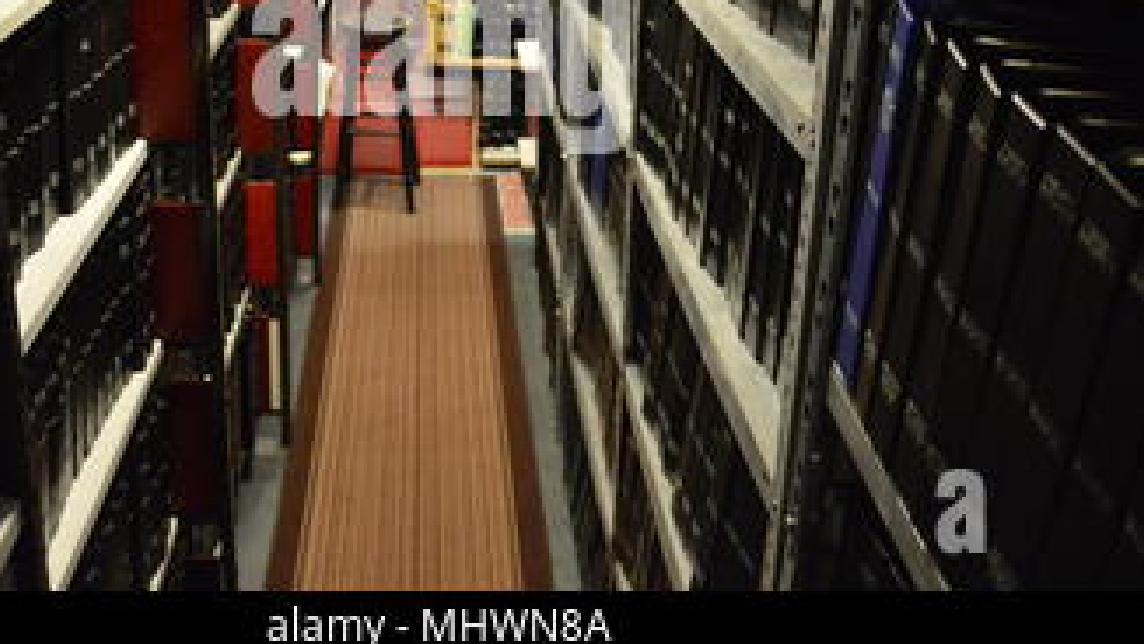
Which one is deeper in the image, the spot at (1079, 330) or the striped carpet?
striped carpet
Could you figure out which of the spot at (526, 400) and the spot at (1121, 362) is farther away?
spot at (526, 400)
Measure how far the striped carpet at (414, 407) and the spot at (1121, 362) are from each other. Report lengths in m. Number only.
3.00
